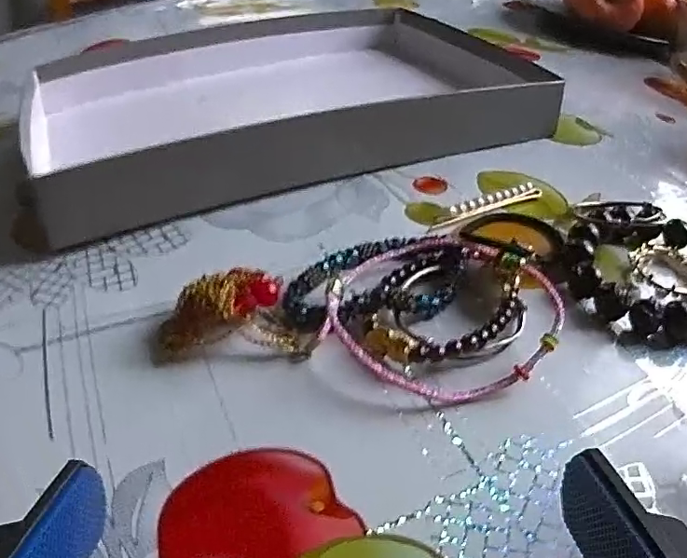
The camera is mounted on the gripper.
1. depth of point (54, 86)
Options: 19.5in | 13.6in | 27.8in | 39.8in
13.6in
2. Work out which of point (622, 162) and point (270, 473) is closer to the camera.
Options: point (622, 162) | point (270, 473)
point (270, 473)
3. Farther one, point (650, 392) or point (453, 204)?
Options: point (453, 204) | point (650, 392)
point (453, 204)
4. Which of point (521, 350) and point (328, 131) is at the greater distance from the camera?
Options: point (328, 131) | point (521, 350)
point (328, 131)
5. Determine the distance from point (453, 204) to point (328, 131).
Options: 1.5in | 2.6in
2.6in
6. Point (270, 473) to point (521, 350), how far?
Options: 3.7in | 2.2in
3.7in
